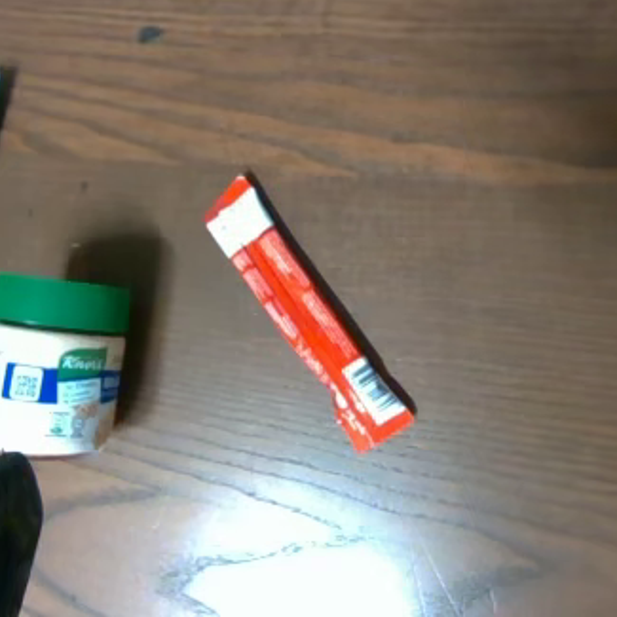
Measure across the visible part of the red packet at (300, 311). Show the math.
Physical size ≈ 15.4 cm
Endpoints: (220, 196), (388, 438)
Apparent size = √((388 - 220)² + (438 - 196)²) = 295 px
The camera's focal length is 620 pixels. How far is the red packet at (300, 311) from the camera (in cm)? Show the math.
Depth = focal length · physical size / apparent size = 620 · 15.4 / 295 = 32.4 cm
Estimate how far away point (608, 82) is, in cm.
30.4
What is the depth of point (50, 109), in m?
0.369
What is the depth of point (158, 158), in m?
0.350
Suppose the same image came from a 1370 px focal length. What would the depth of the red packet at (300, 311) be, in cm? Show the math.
Depth = focal length · physical size / apparent size = 1370 · 15.4 / 295 = 71.5 cm
